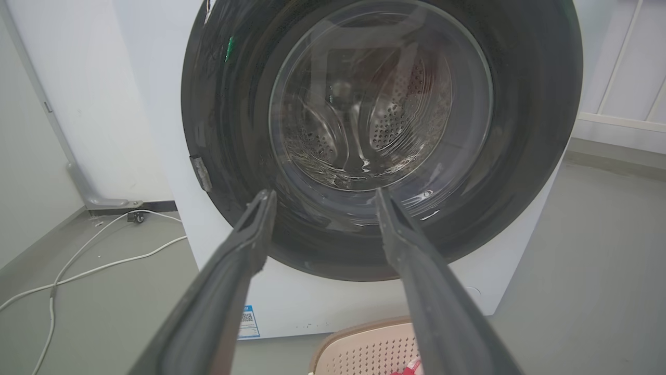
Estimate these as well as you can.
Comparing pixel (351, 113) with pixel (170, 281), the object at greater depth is pixel (170, 281).
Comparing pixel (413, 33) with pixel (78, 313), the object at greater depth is pixel (78, 313).
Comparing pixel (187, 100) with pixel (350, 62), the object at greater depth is pixel (350, 62).
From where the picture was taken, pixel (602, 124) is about 135.7 cm away.
